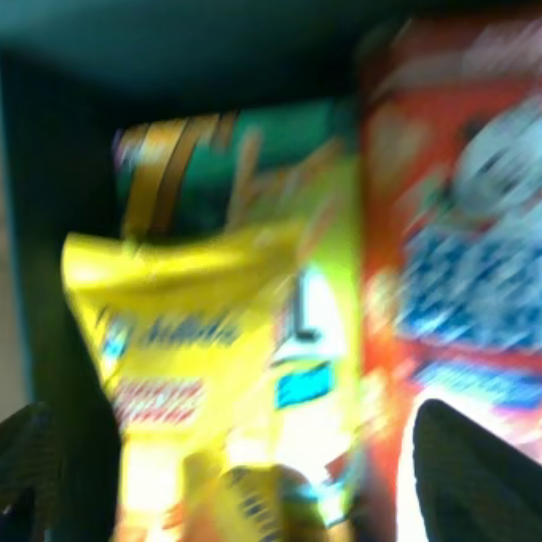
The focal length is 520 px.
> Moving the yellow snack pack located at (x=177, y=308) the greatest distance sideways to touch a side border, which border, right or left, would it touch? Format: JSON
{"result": "right"}
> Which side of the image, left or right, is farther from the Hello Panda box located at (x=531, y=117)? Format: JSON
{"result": "left"}
